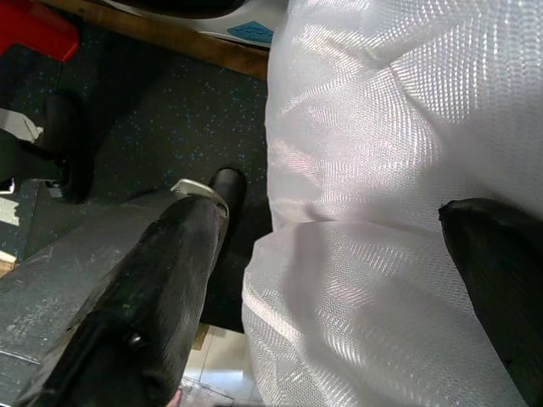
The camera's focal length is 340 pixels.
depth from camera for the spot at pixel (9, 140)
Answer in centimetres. About 44.5 cm.
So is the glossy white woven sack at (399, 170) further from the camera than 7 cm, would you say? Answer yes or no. Yes.
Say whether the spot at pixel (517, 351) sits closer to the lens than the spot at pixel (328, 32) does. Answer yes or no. Yes.
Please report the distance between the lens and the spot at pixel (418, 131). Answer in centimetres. About 10.7 cm.
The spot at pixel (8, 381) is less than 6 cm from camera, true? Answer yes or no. No.
